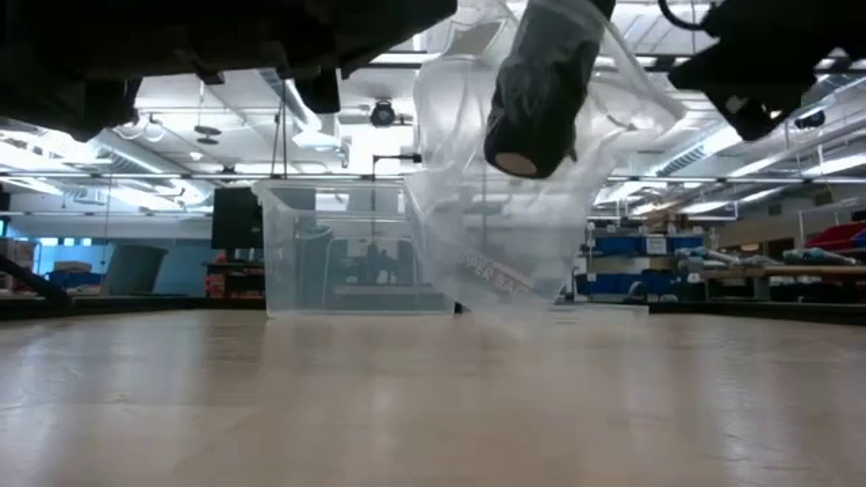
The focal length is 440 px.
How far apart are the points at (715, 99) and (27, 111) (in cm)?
42.1
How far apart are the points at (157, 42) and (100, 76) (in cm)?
4.1
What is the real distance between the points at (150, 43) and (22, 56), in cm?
5.2
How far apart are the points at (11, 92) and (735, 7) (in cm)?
35.5
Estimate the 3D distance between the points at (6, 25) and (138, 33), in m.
0.08
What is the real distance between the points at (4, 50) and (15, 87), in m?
0.02
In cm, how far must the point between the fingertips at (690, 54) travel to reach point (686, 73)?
1.6
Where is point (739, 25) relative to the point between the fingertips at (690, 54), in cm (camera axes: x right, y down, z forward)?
0.8, -0.3, -2.2
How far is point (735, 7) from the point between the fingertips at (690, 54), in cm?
2.5
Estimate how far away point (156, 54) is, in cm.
21.8
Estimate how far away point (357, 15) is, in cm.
22.5
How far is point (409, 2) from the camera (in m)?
0.24
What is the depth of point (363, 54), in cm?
25.2
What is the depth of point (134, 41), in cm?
21.1
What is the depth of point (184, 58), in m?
0.22
